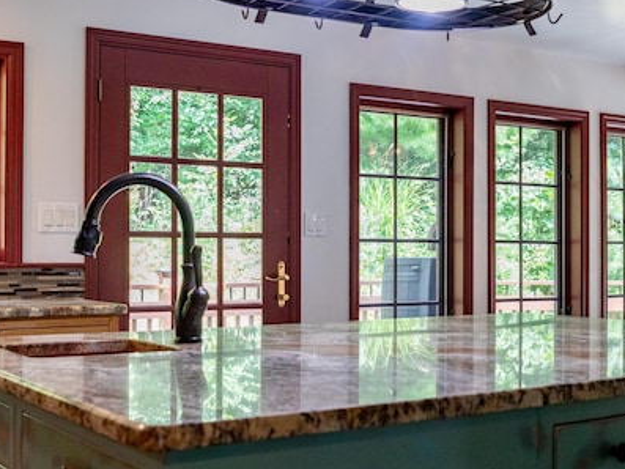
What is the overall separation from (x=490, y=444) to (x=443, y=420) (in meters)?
0.11

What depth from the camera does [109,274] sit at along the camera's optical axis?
13.4 feet

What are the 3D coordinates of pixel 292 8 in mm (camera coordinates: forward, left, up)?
(2113, 46, 516)

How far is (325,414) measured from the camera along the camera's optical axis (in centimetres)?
126

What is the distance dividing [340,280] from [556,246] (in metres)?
1.68

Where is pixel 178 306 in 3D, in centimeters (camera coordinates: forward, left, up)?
(213, 30, -16)

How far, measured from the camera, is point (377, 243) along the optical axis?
4.86m

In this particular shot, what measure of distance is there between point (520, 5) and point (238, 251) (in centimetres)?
248

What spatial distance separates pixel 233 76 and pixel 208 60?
14 cm

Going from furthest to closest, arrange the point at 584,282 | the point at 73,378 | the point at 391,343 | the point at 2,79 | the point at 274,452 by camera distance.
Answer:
the point at 584,282 > the point at 2,79 > the point at 391,343 > the point at 73,378 > the point at 274,452

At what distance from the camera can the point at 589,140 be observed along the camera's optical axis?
218 inches

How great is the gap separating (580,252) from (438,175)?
3.60 ft

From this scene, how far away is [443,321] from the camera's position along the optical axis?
266 cm

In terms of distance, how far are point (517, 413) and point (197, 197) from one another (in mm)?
2948

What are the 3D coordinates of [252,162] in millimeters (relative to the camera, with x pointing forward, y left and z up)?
(4385, 280, 338)

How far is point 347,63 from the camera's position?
466 cm

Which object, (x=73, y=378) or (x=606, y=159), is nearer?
(x=73, y=378)

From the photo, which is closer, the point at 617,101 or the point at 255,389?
the point at 255,389

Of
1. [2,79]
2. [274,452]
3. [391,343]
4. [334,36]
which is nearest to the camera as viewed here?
[274,452]

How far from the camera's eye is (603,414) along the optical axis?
1.56 m

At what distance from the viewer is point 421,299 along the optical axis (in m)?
5.04

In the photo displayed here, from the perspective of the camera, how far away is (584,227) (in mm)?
5516

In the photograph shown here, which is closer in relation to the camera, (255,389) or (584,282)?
(255,389)
